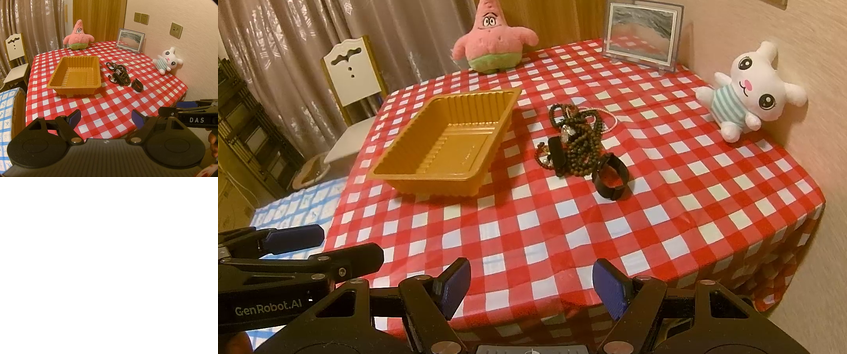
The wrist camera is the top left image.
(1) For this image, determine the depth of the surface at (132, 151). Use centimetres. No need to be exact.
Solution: 5 cm
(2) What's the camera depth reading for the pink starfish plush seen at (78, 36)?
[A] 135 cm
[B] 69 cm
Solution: [B] 69 cm
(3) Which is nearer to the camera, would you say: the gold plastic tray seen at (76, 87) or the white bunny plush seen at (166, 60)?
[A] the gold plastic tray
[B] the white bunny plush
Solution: [A] the gold plastic tray
